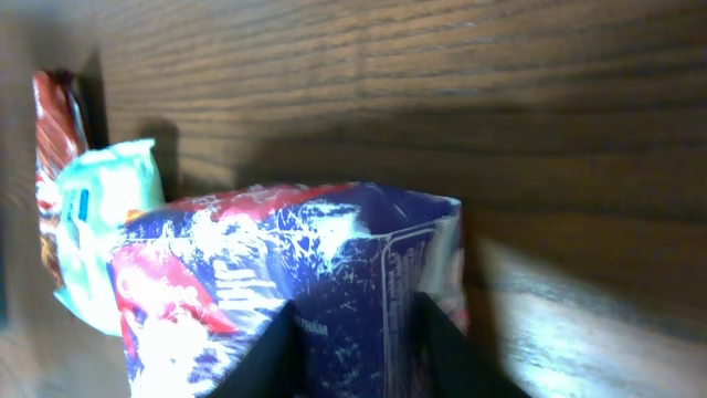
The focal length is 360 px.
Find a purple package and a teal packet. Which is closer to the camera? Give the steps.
Purple package: at (337, 248), depth ≈ 7.5 cm
Teal packet: at (108, 182), depth ≈ 19.2 cm
Compare the depths: 7.5 < 19.2
Closer: purple package
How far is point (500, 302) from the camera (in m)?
0.113
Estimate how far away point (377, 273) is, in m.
0.074
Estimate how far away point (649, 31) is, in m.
0.087
